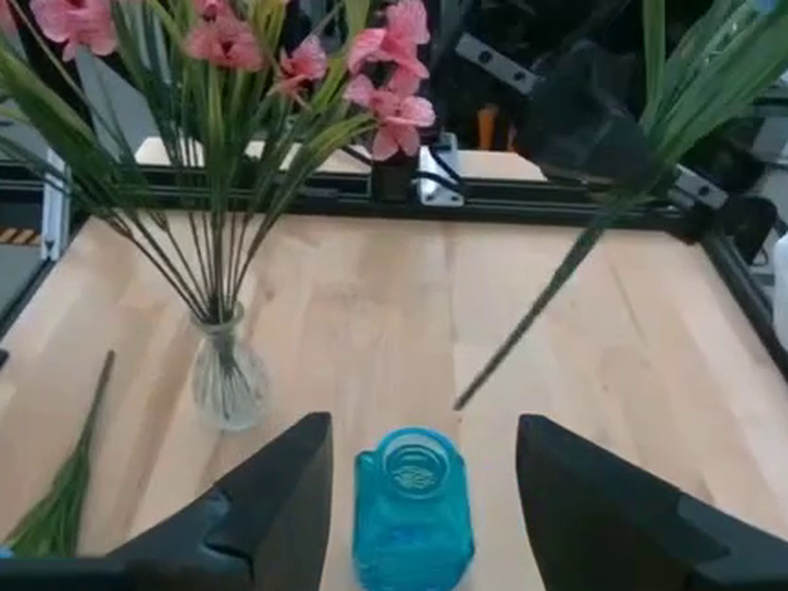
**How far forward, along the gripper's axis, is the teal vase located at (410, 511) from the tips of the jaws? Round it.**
~16 centimeters

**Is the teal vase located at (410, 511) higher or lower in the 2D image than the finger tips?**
lower

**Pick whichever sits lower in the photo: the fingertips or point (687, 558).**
point (687, 558)

